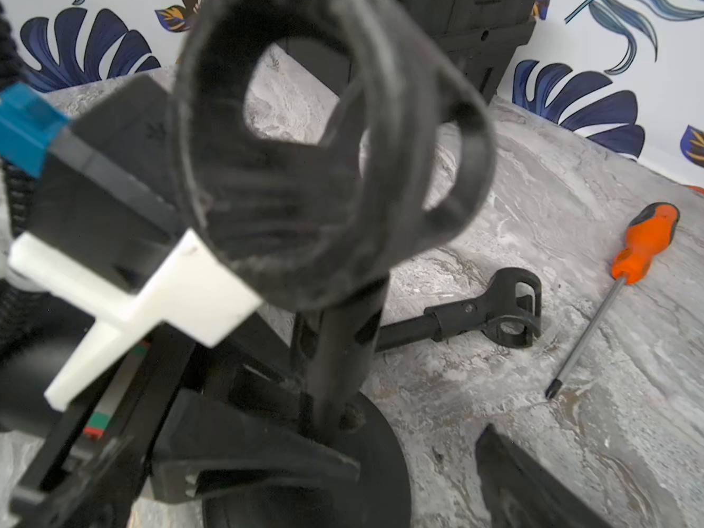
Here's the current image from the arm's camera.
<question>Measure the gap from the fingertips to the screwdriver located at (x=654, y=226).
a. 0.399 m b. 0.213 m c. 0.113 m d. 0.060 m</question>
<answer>a</answer>
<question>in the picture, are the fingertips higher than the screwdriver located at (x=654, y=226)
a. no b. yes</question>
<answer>a</answer>
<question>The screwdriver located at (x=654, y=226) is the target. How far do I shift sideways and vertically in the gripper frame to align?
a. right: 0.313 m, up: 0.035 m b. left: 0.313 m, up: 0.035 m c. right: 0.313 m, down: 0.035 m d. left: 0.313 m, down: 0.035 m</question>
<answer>c</answer>
